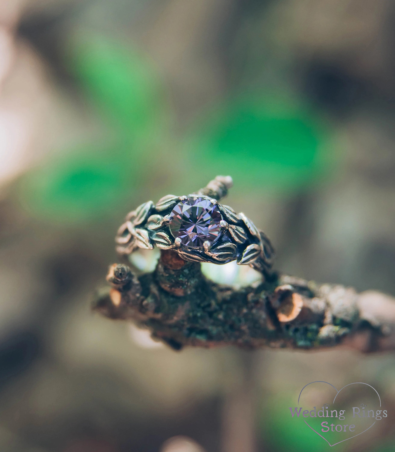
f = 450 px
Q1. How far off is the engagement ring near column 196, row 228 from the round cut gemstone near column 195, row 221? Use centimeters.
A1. 0.1 cm.

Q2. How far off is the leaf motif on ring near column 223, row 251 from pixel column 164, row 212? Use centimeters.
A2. 0.9 cm.

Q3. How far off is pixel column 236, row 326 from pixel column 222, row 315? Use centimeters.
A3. 0.3 cm.

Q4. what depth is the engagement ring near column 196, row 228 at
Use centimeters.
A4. 5.5 cm.

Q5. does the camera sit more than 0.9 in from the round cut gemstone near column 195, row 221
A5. Yes.

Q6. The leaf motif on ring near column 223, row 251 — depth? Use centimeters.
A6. 5.6 cm.

